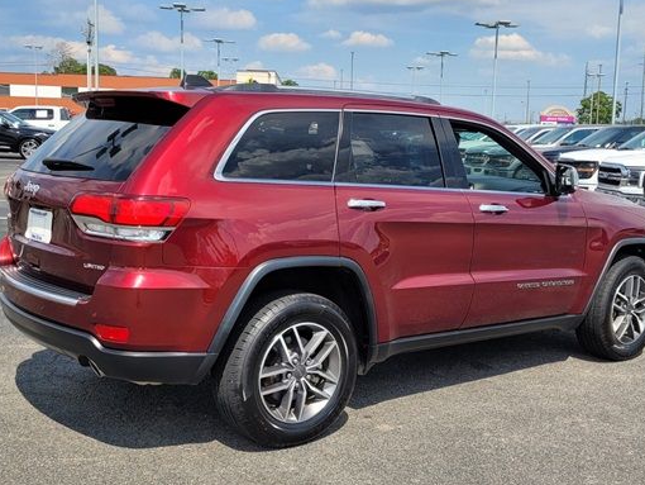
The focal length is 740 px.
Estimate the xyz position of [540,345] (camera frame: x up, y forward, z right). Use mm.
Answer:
(-816, 5877, 1738)

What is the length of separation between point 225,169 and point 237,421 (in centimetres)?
123

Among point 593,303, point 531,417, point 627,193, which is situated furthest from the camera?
point 627,193

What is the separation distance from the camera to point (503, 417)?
4295 millimetres

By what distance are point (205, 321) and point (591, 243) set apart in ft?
9.72

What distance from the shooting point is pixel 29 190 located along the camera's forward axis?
3.91 metres

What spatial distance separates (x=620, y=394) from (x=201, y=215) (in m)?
3.02

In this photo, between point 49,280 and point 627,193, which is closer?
point 49,280

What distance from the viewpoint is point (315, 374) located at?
3.90 m

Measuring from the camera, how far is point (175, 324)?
3417mm

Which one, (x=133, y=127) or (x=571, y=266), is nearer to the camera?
(x=133, y=127)

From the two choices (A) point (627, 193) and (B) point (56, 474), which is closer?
(B) point (56, 474)

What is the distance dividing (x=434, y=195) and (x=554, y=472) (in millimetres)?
1631

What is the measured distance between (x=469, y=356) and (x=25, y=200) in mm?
3229

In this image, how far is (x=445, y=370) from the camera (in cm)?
514

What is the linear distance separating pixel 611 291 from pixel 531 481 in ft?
7.40

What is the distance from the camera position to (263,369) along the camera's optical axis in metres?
3.74

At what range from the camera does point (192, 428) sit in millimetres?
4030

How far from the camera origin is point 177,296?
3.39 m

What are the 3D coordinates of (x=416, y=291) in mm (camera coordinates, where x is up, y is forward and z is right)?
(-280, 4200, 534)

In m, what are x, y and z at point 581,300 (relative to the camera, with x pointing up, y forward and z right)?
(-0.41, 5.19, 1.82)

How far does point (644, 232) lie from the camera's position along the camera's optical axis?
550 centimetres

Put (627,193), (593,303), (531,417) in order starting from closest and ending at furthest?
(531,417) → (593,303) → (627,193)
